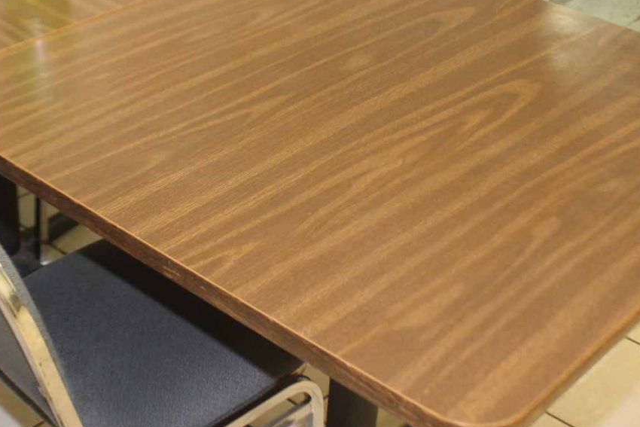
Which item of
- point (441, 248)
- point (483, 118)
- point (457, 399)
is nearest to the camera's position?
point (457, 399)

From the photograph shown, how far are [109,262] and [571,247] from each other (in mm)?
705

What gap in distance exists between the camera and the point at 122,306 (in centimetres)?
156

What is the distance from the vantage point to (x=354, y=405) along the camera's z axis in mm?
1684

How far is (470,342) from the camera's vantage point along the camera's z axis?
1.08m

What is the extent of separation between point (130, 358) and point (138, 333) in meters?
0.05

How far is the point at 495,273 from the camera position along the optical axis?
1.17m

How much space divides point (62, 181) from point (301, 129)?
0.99ft

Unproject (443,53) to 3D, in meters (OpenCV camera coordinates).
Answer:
(0.17, -0.22, 1.61)

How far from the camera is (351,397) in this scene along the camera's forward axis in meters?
1.67

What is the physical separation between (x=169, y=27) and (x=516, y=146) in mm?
549

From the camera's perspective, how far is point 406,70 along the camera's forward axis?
61.4 inches

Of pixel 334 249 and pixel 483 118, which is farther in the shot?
pixel 483 118

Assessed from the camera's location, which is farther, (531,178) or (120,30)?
(120,30)

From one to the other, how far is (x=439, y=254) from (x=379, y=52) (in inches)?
19.3

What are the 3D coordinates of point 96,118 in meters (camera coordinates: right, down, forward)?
(-0.28, -0.12, 1.40)

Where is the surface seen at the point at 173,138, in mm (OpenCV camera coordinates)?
(-175, -89, 1370)

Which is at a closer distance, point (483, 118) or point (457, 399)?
point (457, 399)

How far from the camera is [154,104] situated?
56.7 inches

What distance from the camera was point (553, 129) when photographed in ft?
4.70

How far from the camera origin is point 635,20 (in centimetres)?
349

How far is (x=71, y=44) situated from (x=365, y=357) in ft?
2.44

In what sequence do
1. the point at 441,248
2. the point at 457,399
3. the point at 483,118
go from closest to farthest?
the point at 457,399, the point at 441,248, the point at 483,118
